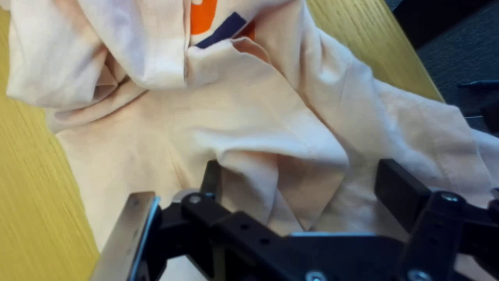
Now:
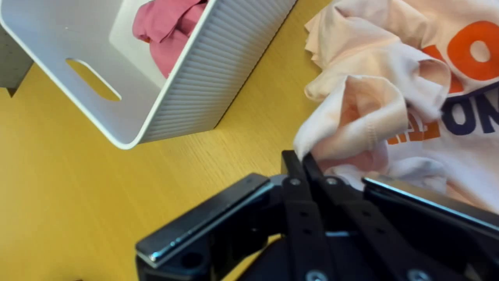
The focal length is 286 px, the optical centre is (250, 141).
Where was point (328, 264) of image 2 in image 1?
on the gripper
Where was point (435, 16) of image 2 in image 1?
out of view
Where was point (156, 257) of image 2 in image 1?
on the gripper
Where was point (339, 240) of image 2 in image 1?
on the gripper
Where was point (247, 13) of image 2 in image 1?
out of view
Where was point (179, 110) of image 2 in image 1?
out of view
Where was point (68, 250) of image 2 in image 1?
out of view
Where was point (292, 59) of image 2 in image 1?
out of view
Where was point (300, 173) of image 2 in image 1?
on the gripper
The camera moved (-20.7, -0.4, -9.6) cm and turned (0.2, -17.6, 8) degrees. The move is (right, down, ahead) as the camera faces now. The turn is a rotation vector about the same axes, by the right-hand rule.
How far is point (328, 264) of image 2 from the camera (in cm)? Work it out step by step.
Same point in image 1: it moves with the camera, so can't triangulate
Depth ≈ 7.4 cm
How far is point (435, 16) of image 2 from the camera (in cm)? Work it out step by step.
Same point in image 1: out of view, so can't triangulate
Depth ≈ 27.8 cm
